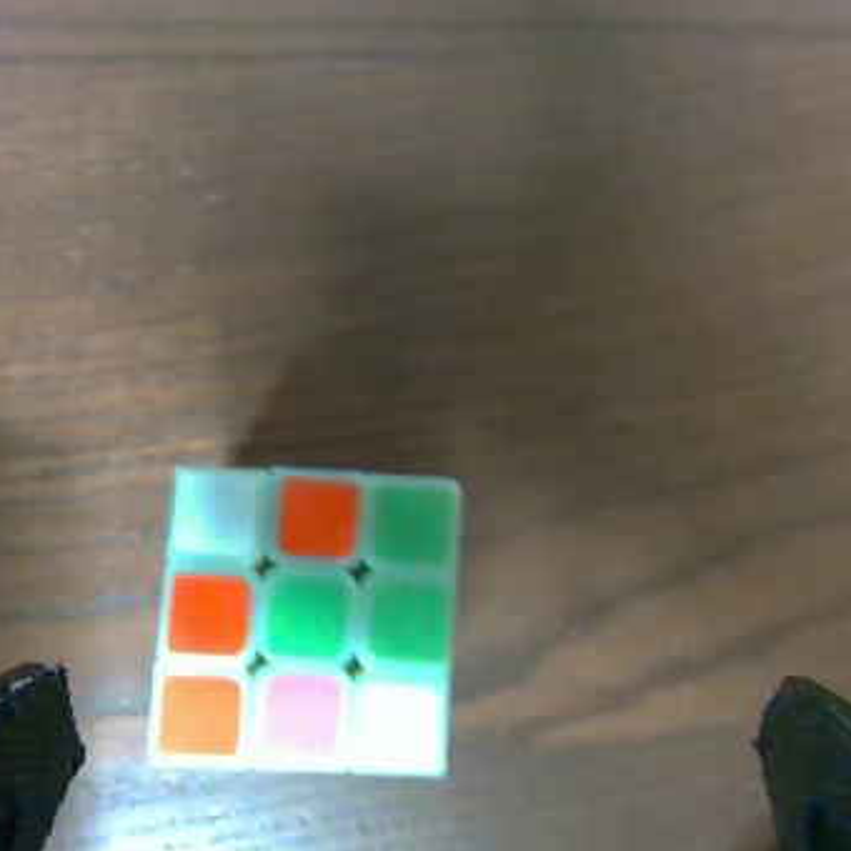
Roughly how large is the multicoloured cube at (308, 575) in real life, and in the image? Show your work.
Physical span ≈ 5.6 cm
Edge pixels: (296, 770), (316, 470)
Span in the image = √((316 − 296)² + (770 − 470)²) = 301 px
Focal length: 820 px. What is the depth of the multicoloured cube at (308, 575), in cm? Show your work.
Distance from the camera = focal length × physical span ÷ span in the image = 820 × 5.6 ÷ 301 = 15.3 cm
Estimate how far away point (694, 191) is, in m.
0.230
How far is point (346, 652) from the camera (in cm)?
15.4
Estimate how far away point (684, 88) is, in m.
0.234
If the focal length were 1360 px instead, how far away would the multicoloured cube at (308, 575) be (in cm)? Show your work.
Distance from the camera = focal length × physical span ÷ span in the image = 1360 × 5.6 ÷ 301 = 25.3 cm
